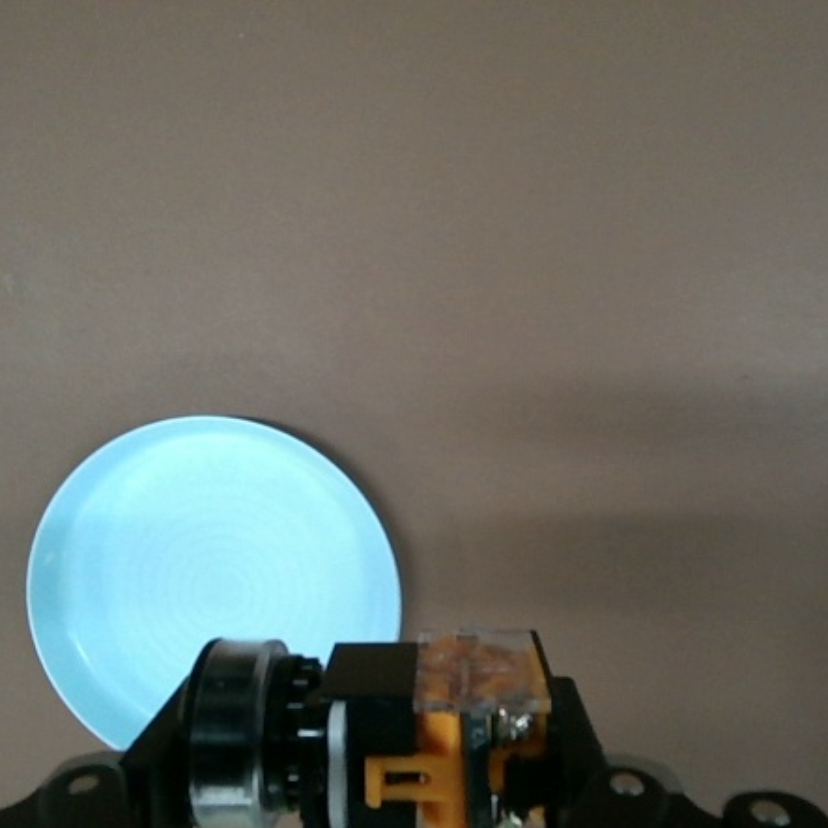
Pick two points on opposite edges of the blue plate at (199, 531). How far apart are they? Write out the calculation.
Actual size ≈ 17.9 cm
Edges: (30, 627), (362, 496)
Size in pixels = √((362 - 30)² + (627 - 496)²) = 357 px
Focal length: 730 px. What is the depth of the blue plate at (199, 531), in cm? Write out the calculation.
Depth = focal length × actual size / size in pixels = 730 × 17.9 / 357 = 36.6 cm
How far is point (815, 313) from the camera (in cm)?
35.3
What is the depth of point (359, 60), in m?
0.342
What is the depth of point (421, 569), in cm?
37.0
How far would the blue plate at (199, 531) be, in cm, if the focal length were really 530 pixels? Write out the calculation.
Depth = focal length × actual size / size in pixels = 530 × 17.9 / 357 = 26.6 cm
